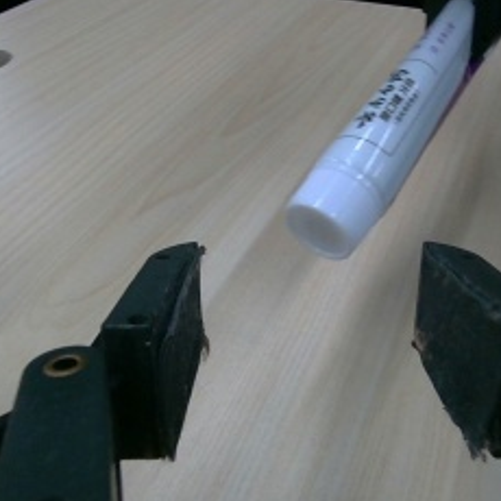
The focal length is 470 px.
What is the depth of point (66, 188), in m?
0.282
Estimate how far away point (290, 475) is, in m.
0.164
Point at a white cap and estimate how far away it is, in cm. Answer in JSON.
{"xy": [334, 210], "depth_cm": 14.0}
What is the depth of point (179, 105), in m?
0.346
